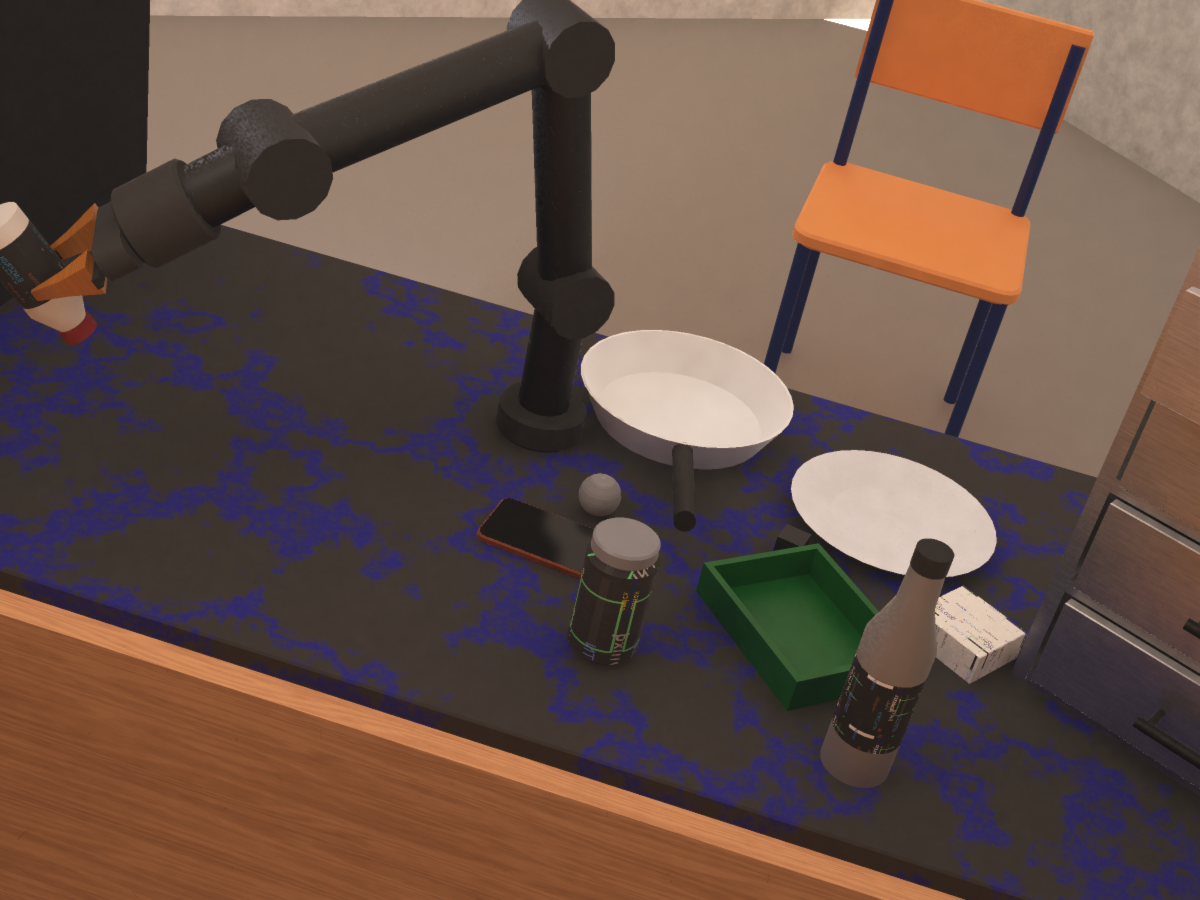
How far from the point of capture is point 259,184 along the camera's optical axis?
1212mm

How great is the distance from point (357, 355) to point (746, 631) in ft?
1.90

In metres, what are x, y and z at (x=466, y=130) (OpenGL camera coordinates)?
(-0.363, 0.868, -4.175)

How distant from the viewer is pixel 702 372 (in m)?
1.80

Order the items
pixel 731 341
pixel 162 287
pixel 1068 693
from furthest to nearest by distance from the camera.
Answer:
pixel 731 341
pixel 162 287
pixel 1068 693

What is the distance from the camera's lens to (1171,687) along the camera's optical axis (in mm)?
1329

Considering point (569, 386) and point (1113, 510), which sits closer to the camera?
point (1113, 510)

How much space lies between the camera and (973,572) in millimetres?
1580

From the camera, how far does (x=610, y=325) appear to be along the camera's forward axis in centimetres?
341.6

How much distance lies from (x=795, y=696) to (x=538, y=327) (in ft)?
1.53

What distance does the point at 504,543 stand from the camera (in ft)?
4.80

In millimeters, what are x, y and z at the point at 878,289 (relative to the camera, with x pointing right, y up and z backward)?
(693, 399, -3821)

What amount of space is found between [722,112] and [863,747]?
3.61 meters

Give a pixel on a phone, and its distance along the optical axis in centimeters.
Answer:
[537, 536], 148.1 centimeters

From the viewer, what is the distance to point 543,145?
1.43 metres

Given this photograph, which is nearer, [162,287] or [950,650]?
[950,650]

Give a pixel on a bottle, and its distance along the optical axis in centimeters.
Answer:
[33, 270], 124.4 centimeters

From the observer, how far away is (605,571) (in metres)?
1.30

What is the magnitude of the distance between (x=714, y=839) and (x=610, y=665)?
474 millimetres
